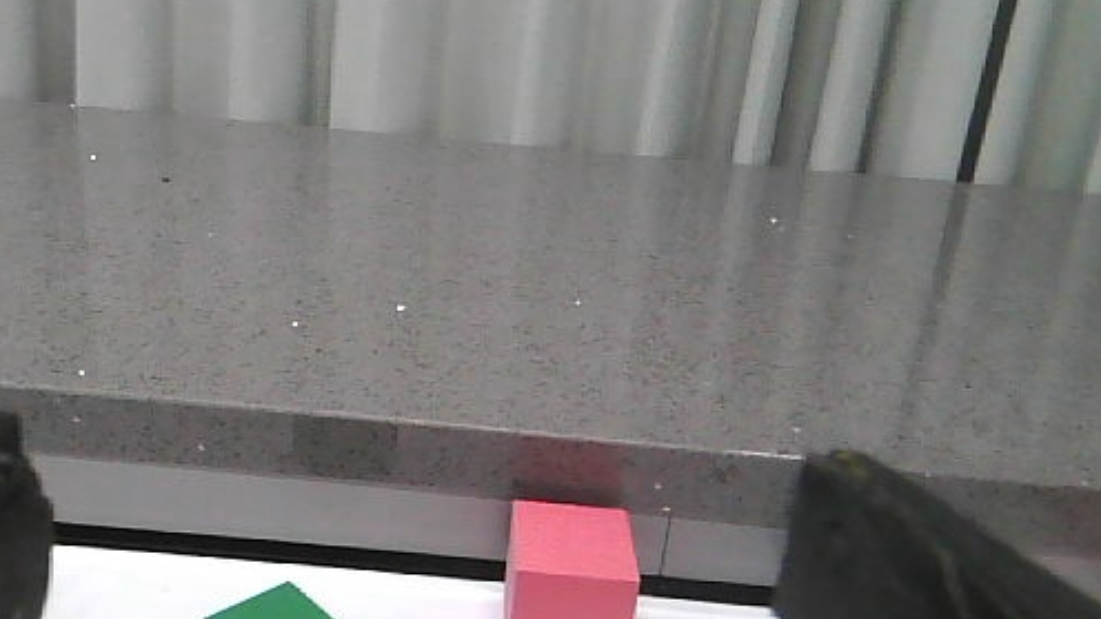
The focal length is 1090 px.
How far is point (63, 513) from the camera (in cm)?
61.6
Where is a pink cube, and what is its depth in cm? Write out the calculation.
Position in the image: (569, 586)
Endpoints: (507, 585), (635, 597)
Span in pixels = √((635 − 507)² + (597 − 585)²) = 129 px
Physical span ≈ 6.1 cm
Distance from the camera = focal length × physical span ÷ span in pixels = 1090 × 6.1 ÷ 129 = 51.5 cm
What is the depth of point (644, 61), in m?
1.141
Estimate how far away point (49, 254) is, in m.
0.769
